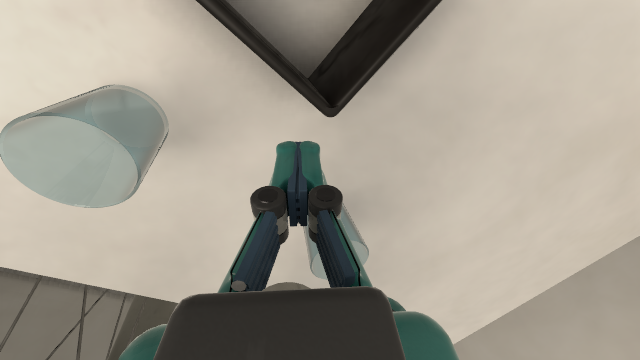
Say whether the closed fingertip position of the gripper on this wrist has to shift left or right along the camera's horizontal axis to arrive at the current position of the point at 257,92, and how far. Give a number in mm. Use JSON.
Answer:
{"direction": "left", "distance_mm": 54}

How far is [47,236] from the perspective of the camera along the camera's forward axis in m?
0.291

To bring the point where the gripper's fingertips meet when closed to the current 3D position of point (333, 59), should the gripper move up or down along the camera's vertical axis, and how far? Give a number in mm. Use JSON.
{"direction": "up", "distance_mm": 110}

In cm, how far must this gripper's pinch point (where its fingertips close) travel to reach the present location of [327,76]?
12.2

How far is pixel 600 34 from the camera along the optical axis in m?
0.307

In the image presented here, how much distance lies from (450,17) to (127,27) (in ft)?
1.013

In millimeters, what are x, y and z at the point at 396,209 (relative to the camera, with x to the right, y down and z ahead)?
(130, 50, 406)

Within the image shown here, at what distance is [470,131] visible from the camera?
34.8 cm

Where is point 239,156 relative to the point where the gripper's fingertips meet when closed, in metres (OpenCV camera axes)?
(-0.085, -0.024, 0.153)

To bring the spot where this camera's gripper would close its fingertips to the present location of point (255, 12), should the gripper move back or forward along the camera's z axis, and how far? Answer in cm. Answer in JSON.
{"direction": "forward", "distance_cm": 7.9}

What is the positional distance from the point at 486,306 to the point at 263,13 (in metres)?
0.970

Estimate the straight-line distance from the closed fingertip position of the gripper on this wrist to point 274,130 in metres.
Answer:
0.160

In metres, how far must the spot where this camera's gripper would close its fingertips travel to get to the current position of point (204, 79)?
0.171

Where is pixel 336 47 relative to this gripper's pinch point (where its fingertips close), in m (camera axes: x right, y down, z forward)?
(0.029, -0.127, 0.103)

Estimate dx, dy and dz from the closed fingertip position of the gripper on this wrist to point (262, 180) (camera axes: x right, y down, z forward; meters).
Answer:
(-0.064, 0.005, 0.179)

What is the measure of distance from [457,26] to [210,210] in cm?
36.9

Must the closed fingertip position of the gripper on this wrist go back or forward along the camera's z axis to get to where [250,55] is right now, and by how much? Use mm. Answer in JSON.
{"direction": "forward", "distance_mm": 97}

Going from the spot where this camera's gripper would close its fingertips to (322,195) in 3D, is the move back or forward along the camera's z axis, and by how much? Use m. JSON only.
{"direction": "back", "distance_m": 0.035}

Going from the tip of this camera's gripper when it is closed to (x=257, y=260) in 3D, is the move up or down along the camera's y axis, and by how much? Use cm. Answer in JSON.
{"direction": "down", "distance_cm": 3.2}

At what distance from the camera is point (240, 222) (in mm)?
346
